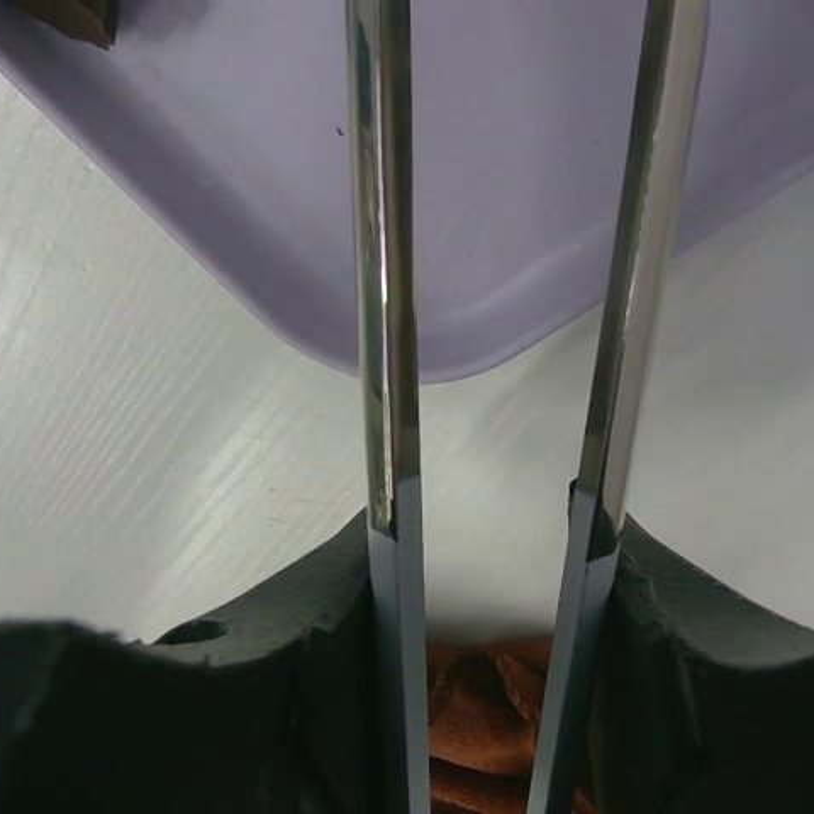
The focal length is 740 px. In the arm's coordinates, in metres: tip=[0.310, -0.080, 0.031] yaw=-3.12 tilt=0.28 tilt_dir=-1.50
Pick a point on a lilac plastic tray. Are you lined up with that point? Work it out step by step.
Lilac plastic tray: pixel (206, 111)
Spot straight below the gripper: (494, 421)
Gap right in the image ≈ -0.051 m
Gap up in the image ≈ 0.069 m
Image right, in the arm's axes = (cos(yaw), sin(yaw)) = (cos(-3.12), sin(-3.12)) = (-1.000, -0.022)
Image up, in the arm's axes = (-sin(yaw), cos(yaw)) = (0.022, -1.000)
Move = gap right × image right + gap up × image up = -0.051 × (-1.000, -0.022) + 0.069 × (0.022, -1.000) = (0.053, -0.068) m
Target = tip + move = (0.310, -0.080) + (0.053, -0.068) = (0.363, -0.148) m
Length of the move = √(0.053² + (-0.068)²) = 0.086 m
Lined up (within 0.02 m)? 0.086 ≥ 0.02, so no
